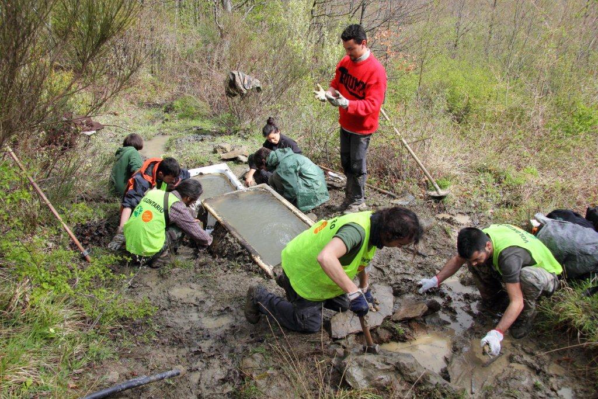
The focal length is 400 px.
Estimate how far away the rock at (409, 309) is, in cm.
343.6
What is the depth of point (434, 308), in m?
3.561
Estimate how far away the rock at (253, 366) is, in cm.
281.8
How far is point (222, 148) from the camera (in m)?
7.023
